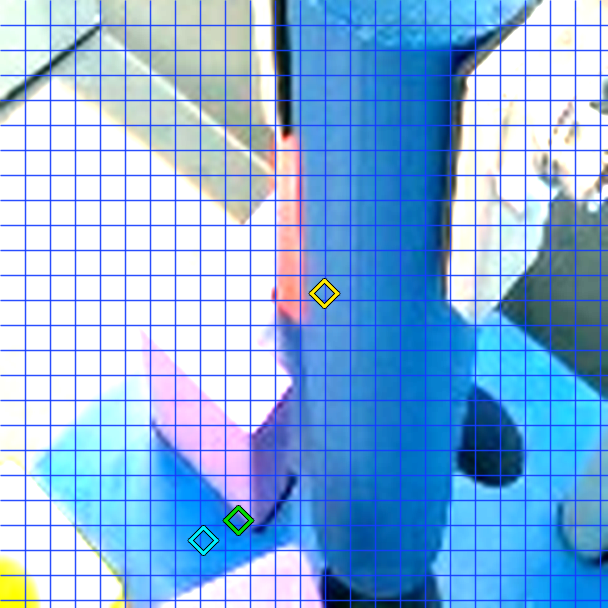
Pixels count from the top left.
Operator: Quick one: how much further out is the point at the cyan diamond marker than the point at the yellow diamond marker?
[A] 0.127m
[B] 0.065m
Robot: A
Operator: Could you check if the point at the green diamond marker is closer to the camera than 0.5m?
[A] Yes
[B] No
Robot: A
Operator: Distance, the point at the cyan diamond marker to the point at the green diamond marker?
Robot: 0.014m
